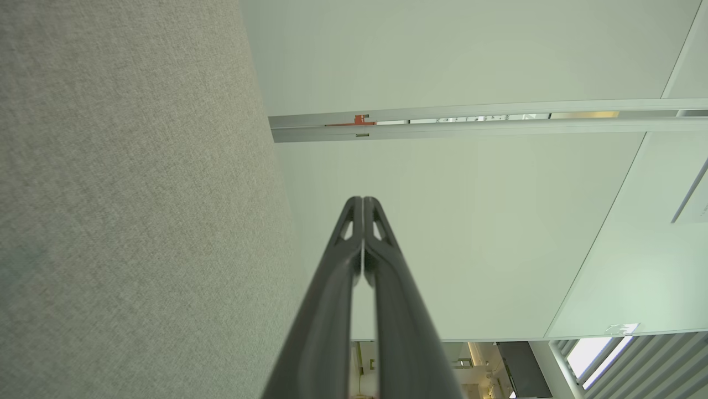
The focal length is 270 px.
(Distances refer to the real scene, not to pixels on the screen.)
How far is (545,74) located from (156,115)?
2.489ft

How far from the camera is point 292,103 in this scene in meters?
0.680

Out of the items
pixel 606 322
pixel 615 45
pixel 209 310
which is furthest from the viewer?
pixel 606 322

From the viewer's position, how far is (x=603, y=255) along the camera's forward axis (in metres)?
0.890

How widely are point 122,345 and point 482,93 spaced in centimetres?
73.8

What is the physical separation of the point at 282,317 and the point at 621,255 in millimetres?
1140

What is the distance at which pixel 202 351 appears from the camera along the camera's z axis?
0.214 meters

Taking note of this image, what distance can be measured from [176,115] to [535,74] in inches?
28.62

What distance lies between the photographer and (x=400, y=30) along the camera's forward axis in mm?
585

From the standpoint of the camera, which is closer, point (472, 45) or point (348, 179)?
point (472, 45)

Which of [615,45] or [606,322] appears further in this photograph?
[606,322]

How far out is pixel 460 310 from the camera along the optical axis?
107.8 centimetres

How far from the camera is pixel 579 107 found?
651 millimetres

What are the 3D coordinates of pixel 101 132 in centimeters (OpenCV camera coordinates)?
(-13.8, -3.0, 14.2)

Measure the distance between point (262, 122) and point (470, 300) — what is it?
1043 millimetres

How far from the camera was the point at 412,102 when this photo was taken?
2.177 feet

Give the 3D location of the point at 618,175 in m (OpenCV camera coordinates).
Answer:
(0.769, -0.034, 0.751)

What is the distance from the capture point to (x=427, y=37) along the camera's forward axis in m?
0.589

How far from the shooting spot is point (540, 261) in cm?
92.0

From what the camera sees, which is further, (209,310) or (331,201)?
(331,201)

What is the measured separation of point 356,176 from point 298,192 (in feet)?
0.608

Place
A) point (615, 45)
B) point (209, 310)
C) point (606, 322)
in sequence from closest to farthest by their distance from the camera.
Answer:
point (209, 310) < point (615, 45) < point (606, 322)

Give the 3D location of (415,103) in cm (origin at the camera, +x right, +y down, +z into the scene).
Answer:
(15.2, -20.9, 66.5)
